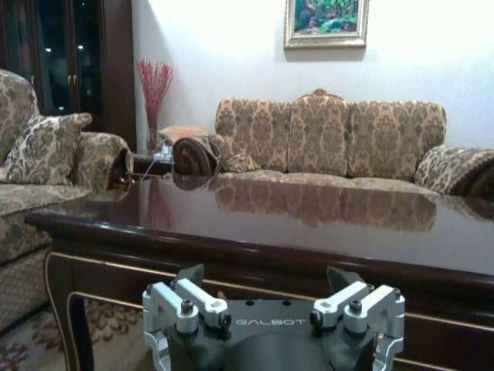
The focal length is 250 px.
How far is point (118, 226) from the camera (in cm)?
70.6
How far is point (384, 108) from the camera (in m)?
2.191
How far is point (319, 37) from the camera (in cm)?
252.3
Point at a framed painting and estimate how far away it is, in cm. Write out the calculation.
Location: (316, 23)
Endpoints: (285, 24), (367, 24)
Apparent span = 367 - 285 = 82 px
Actual span ≈ 79.1 cm
Depth = focal length × actual span / apparent span = 250 × 79.1 / 82 = 241.2 cm
